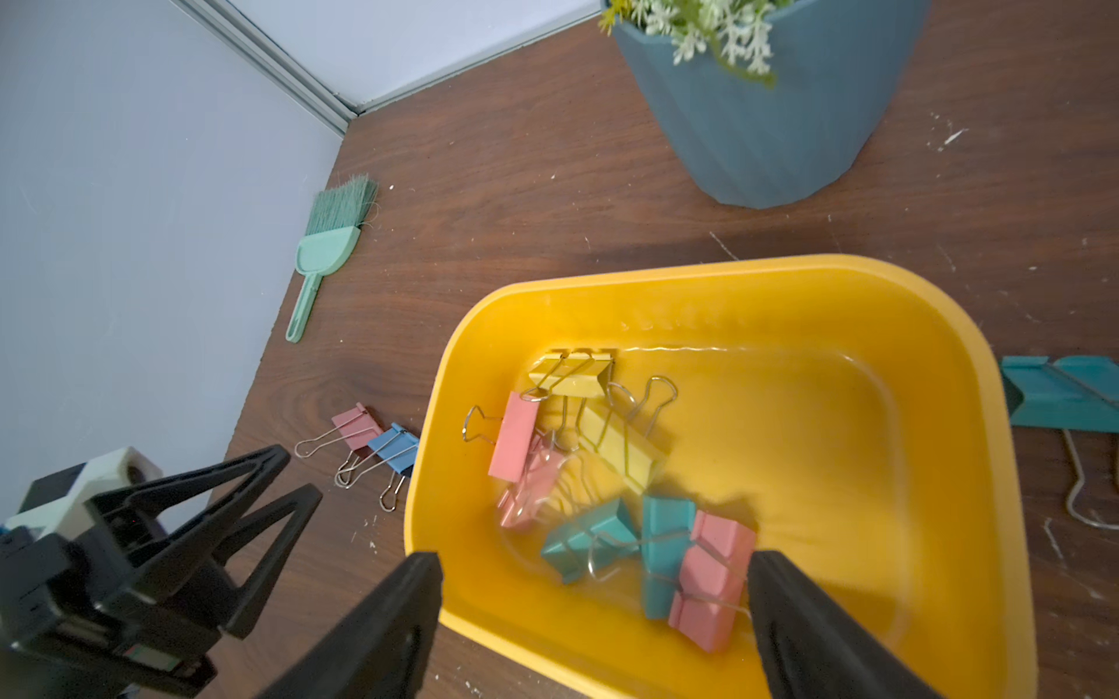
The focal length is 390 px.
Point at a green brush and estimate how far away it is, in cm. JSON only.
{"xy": [340, 209], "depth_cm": 51.8}
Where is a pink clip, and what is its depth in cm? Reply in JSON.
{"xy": [518, 420], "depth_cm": 25.5}
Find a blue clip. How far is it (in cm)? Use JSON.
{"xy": [565, 551], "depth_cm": 21.7}
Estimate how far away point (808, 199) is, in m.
0.236
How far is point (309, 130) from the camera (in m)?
0.555
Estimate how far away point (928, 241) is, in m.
0.201
